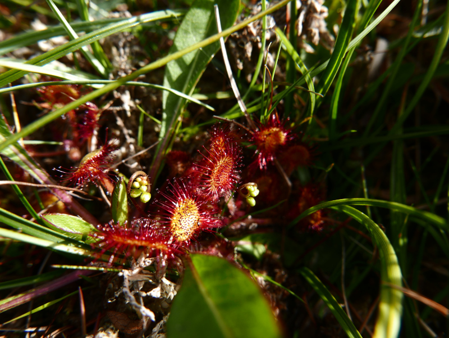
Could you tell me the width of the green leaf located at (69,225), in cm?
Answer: 0.5
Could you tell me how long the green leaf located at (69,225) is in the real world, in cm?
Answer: 1.2
